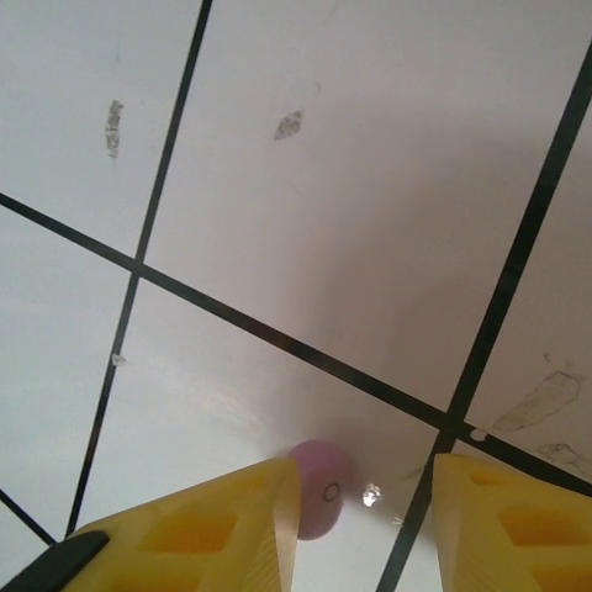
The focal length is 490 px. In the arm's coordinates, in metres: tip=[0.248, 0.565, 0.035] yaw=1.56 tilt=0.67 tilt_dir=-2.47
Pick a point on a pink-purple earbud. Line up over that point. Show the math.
Pink-purple earbud: pixel (321, 487)
Where the gripper would land: (398, 458)
Offset right in the image ≈ -0.013 m
Offset up in the image ≈ -0.005 m
Image right, in the arm's axes = (cos(yaw), sin(yaw)) = (cos(1.56), sin(1.56)) = (0.011, 1.000)
Image up, in the arm's axes = (-sin(yaw), cos(yaw)) = (-1.000, 0.011)
Move = offset right * image right + offset up * image up = -0.013 * (0.011, 1.000) + (-0.005) * (-1.000, 0.011) = (0.005, -0.013) m
Target = tip + move = (0.248, 0.565) + (0.005, -0.013) = (0.253, 0.552) m
Length of the move = sqrt(0.005^2 + (-0.013)^2) = 0.014 m
Lined up before moving (within 0.02 m)? 0.014 < 0.02, so yes
